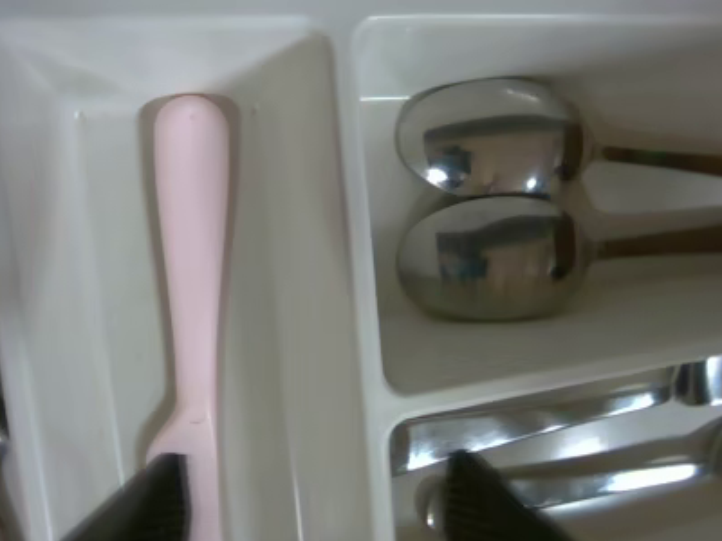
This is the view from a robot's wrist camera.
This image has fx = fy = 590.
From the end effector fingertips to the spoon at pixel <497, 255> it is 5 inches.
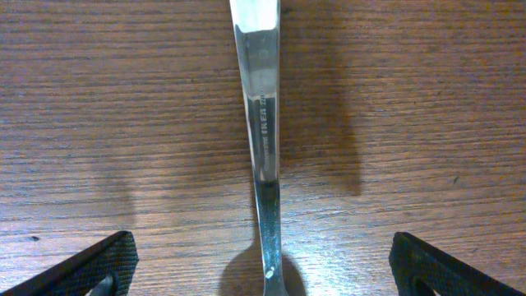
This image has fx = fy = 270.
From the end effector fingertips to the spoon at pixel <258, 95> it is 2 inches.
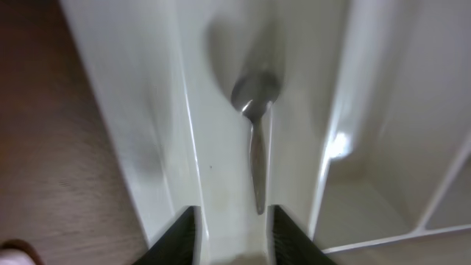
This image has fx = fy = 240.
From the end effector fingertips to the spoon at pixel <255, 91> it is 3 inches.
